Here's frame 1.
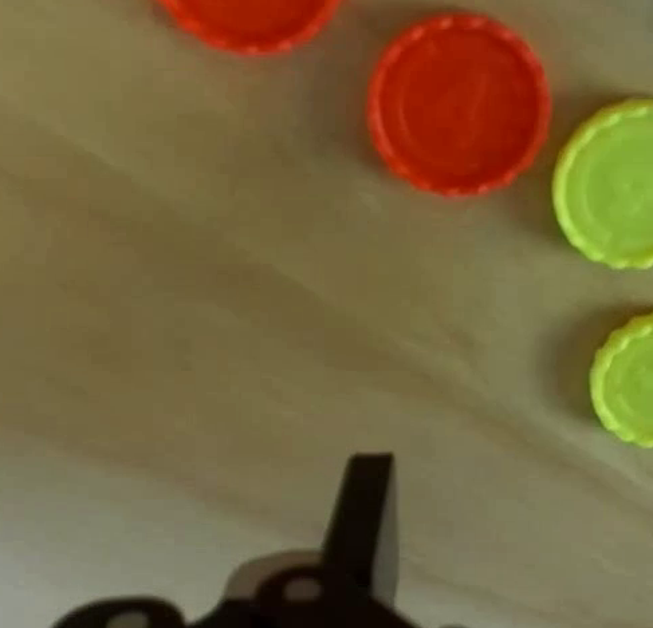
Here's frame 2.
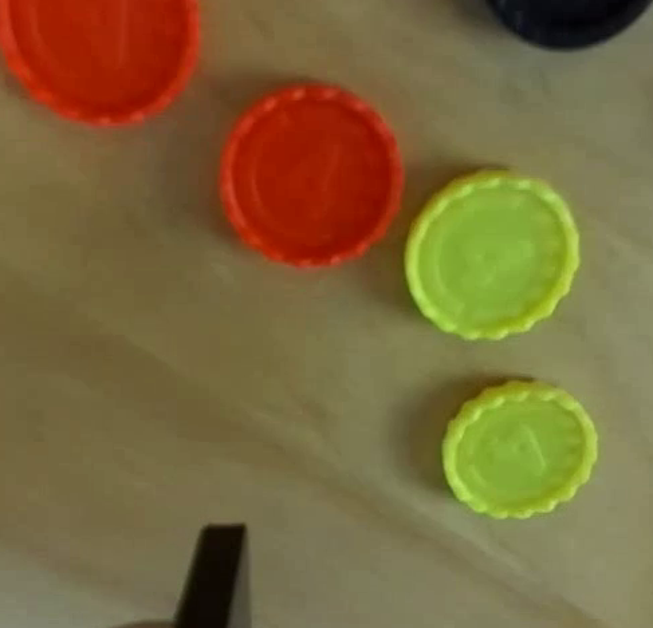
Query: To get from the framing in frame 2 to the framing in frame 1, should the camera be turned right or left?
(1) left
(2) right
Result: 1
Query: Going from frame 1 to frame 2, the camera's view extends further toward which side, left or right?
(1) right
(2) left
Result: 1
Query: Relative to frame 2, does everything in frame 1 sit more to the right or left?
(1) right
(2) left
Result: 1
